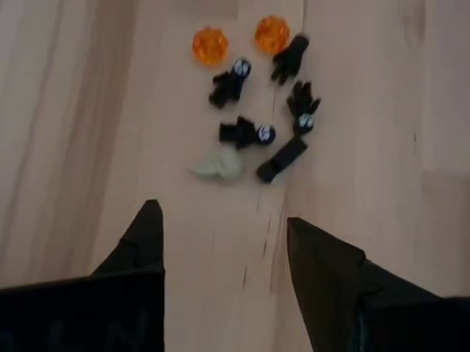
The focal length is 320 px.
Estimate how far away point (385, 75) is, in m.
0.224
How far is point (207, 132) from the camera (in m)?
0.204
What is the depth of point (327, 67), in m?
0.220
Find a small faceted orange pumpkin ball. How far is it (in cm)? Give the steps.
Pixel: (272, 30)
Opposite edges: (257, 31), (287, 39)
Size in the image = √((287 - 257)² + (39 - 31)²) = 31 px
True size ≈ 2.1 cm
Depth = focal length × true size / size in the image = 320 × 2.1 / 31 = 21.7 cm
